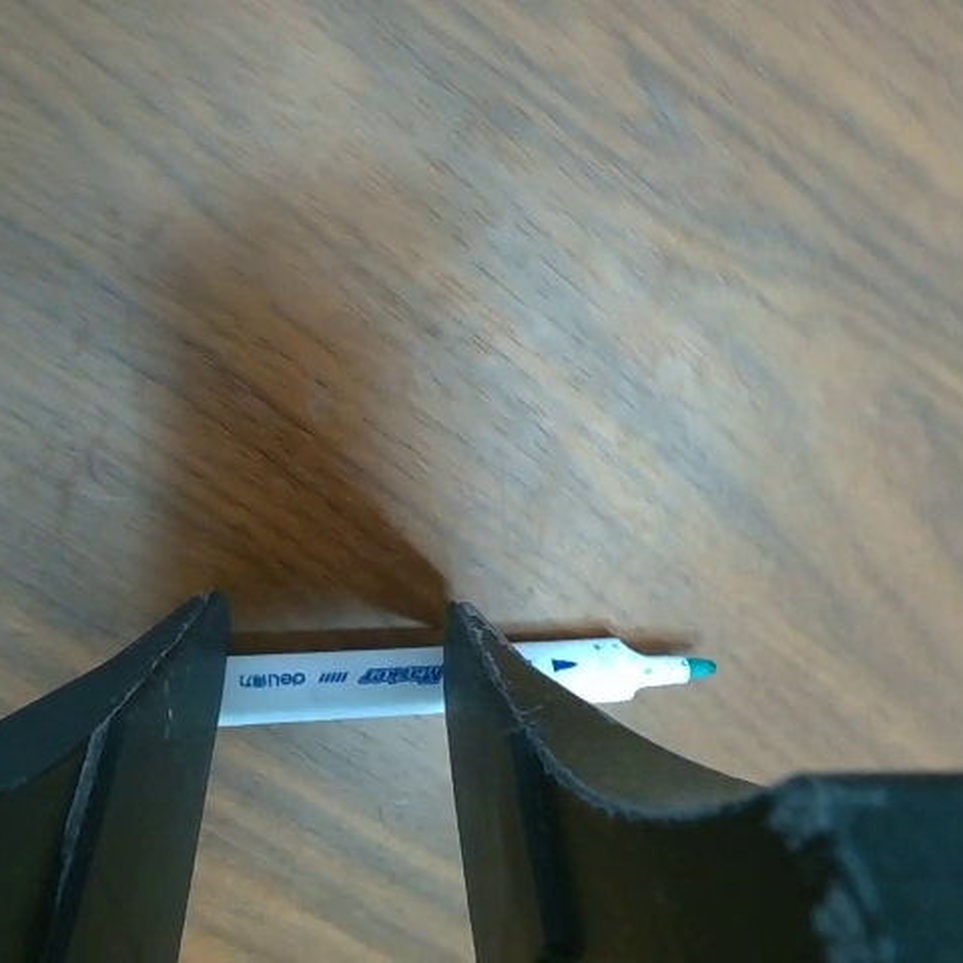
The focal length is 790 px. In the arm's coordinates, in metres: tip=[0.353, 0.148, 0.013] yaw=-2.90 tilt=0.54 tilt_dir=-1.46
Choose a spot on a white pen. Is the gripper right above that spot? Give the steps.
White pen: pixel (307, 687)
Going straight down, the gripper lands at: (332, 607)
Gap right in the image: about -0.004 m
Gap up in the image: about -0.013 m
Image right, in the arm's axes = (cos(yaw), sin(yaw)) = (cos(-2.90), sin(-2.90)) = (-0.971, -0.239)
Image up, in the arm's axes = (-sin(yaw), cos(yaw)) = (0.239, -0.971)
Move = gap right * image right + gap up * image up = -0.004 * (-0.971, -0.239) + (-0.013) * (0.239, -0.971) = (0.001, 0.014) m
New position = tip + move = (0.353, 0.148) + (0.001, 0.014) = (0.354, 0.162) m
Distance to move = sqrt(0.001^2 + 0.014^2) = 0.014 m
Lined up (within 0.02 m)? 0.014 < 0.02, so yes
